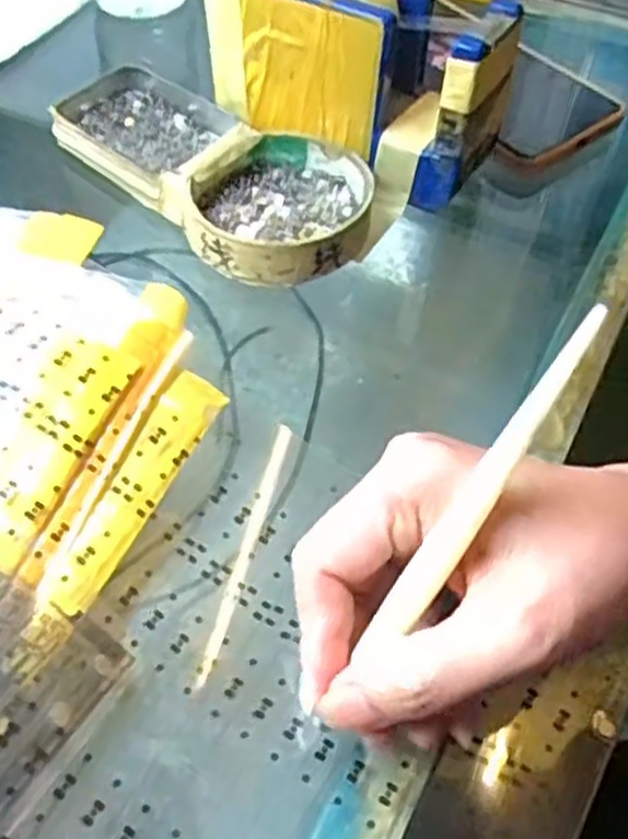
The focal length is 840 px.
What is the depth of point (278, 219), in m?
0.37
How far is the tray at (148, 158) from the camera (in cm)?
41.3
